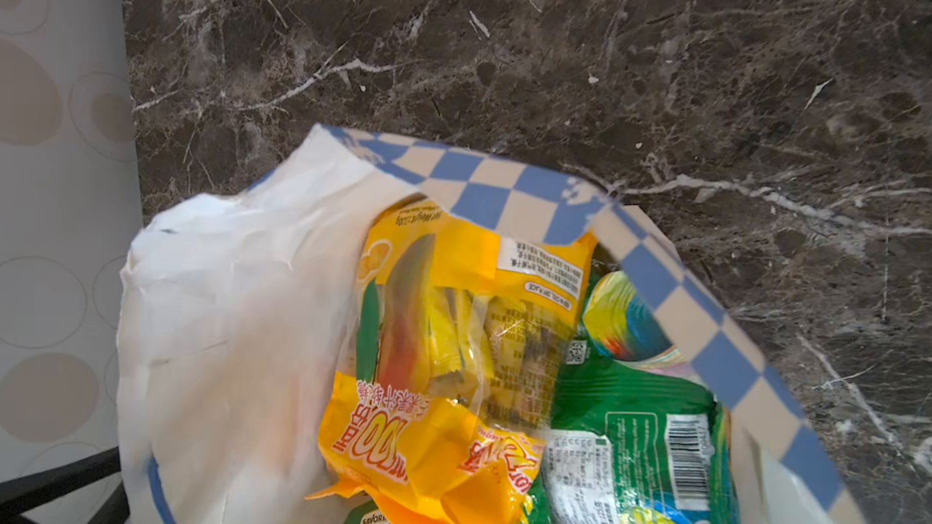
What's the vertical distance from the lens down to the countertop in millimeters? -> 353
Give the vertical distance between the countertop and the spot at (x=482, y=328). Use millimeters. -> 171
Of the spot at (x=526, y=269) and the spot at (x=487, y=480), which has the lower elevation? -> spot at (x=526, y=269)
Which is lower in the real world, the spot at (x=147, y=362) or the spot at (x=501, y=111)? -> spot at (x=501, y=111)
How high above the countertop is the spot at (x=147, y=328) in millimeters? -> 256
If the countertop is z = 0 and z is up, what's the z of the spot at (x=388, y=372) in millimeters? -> 170
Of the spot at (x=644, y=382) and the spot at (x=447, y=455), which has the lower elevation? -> spot at (x=644, y=382)
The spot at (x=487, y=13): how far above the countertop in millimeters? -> 0
